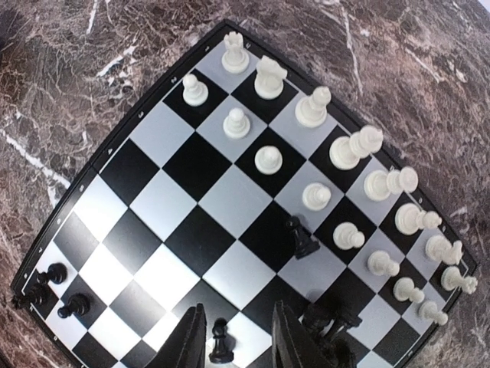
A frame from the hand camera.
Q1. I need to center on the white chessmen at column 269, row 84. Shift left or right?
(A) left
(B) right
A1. B

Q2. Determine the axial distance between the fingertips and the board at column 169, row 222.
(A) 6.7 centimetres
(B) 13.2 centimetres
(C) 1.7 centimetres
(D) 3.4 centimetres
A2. A

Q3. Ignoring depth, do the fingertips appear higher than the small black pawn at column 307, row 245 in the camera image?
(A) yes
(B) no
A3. B

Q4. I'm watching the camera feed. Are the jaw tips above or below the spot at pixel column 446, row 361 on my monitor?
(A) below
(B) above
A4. B

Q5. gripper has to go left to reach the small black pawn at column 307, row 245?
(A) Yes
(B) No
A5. B

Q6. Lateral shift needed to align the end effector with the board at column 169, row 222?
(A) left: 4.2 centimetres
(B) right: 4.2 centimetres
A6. A

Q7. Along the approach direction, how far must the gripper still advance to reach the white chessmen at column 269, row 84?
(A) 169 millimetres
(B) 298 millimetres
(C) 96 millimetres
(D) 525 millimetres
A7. C

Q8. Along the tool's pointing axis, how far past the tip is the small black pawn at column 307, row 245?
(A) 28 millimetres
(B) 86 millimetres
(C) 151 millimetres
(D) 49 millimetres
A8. D

